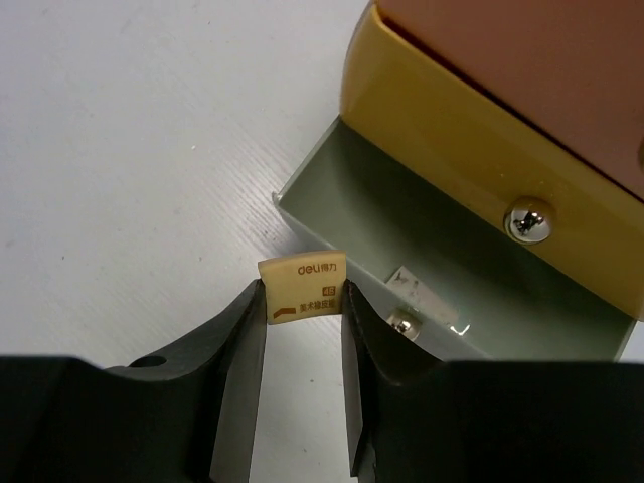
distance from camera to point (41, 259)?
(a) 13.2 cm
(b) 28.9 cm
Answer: (b)
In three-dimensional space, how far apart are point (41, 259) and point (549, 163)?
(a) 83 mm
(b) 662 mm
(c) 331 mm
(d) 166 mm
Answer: (c)
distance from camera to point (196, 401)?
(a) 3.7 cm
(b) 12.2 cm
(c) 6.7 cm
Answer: (c)
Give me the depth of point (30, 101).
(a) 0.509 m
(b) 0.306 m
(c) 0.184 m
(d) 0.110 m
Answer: (b)
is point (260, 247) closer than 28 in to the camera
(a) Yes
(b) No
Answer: (a)
